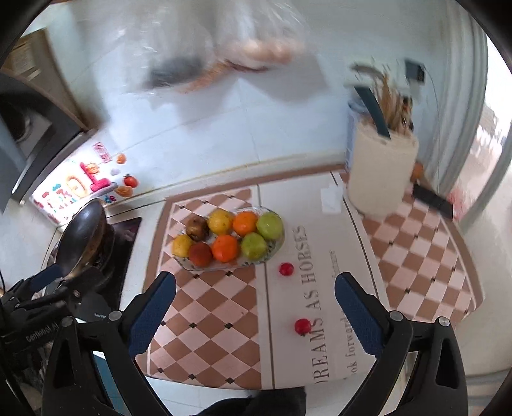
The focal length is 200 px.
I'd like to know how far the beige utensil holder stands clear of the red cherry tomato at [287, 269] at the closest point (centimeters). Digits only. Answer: 21.7
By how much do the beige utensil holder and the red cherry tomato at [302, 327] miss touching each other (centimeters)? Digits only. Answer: 28.3
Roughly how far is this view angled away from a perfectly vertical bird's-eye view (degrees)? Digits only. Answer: 42
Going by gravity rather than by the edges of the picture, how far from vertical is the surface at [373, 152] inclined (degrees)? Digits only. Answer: 1
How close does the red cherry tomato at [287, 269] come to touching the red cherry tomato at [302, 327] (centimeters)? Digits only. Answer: 9.5
